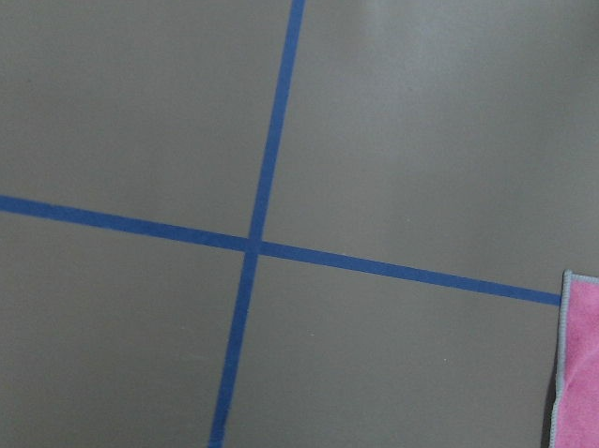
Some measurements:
How far does the spot at x=431, y=61 lie from the point of view of this shot in millimeters? Answer in JSON.

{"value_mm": 370}

How far is the spot at x=498, y=327 from where the picture was taken in millimeters? Answer in JSON.

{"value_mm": 371}

How much distance separates the camera from the spot at x=286, y=138 in millimeters? Answer in JSON.

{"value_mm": 330}

the depth at the spot at x=76, y=401 in millimeters? Answer in JSON.

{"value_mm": 278}

